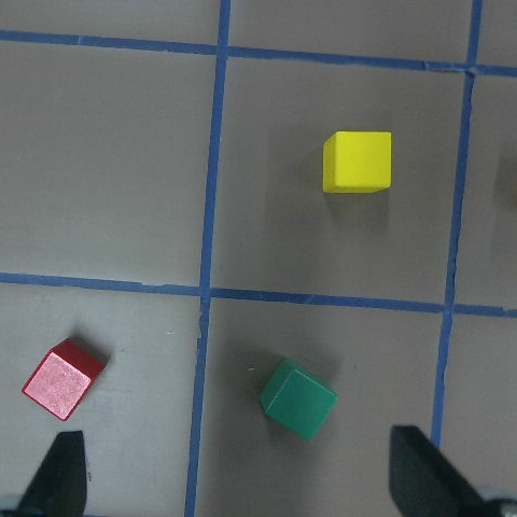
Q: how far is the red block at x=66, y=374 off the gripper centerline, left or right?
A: Relative to the jaws, the side-to-side position of the red block at x=66, y=374 is 12.9 cm left.
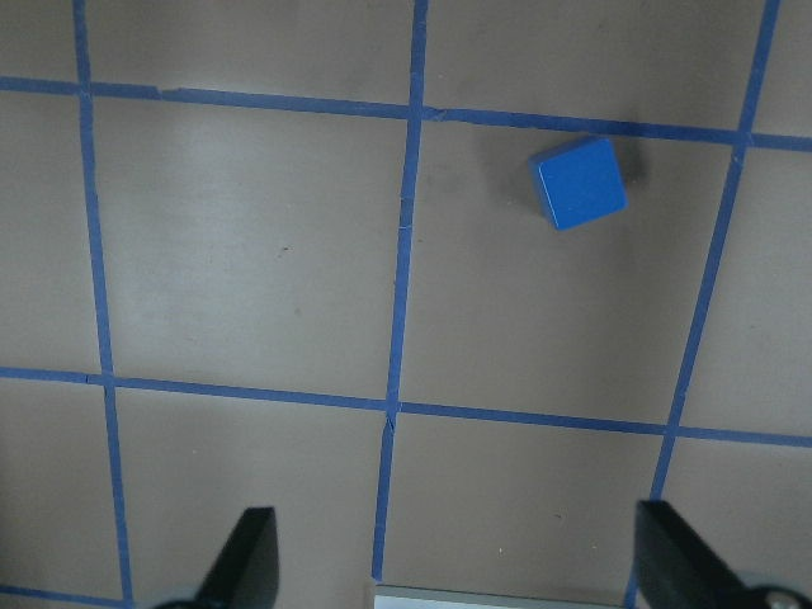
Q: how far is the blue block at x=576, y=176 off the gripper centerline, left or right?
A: Relative to the jaws, the side-to-side position of the blue block at x=576, y=176 is 9.9 cm right.
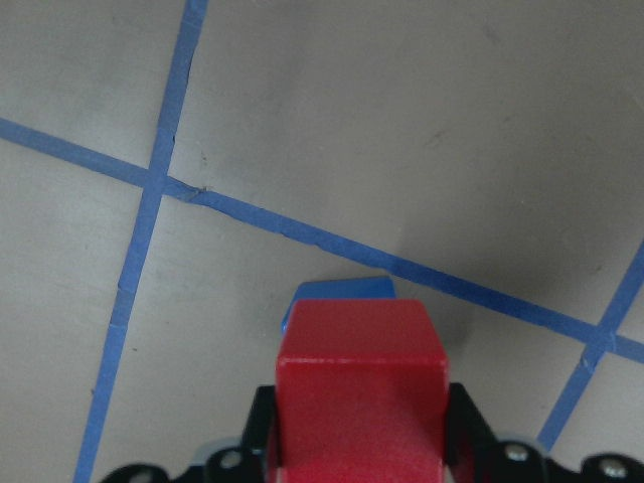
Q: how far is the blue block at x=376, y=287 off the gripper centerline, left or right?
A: Relative to the jaws, the side-to-side position of the blue block at x=376, y=287 is 1.3 cm right.
